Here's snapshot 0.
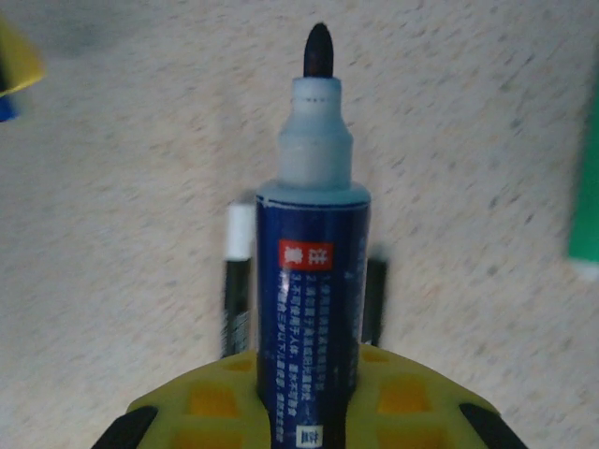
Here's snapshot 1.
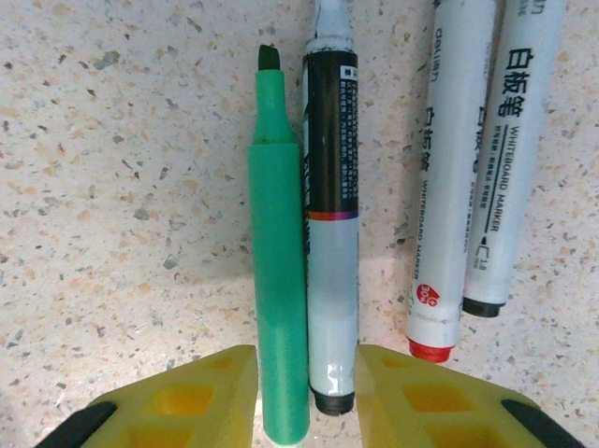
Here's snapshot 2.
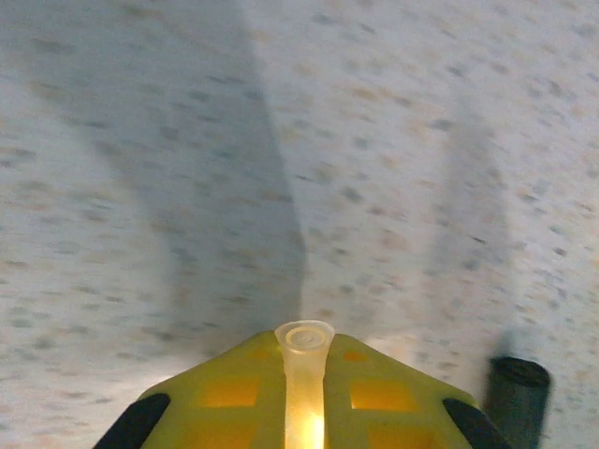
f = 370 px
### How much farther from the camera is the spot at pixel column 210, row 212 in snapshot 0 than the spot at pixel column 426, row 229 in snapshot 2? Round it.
0.13 meters.

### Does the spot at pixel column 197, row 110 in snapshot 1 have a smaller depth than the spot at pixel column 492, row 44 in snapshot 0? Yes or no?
Yes.

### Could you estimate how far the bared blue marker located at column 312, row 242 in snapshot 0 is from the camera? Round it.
0.06 meters.

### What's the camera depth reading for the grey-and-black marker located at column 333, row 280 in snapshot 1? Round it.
0.10 meters.

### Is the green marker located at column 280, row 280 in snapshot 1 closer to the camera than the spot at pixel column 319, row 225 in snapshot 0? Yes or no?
No.

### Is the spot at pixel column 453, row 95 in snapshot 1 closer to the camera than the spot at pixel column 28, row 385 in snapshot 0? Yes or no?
Yes.

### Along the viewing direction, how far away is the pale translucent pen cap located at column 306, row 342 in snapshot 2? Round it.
0.09 meters.

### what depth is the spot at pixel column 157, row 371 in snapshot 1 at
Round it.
0.12 meters.

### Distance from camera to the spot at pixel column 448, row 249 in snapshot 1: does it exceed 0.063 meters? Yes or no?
Yes.

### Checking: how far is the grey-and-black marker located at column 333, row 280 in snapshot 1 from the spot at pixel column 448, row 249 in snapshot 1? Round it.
0.04 meters.

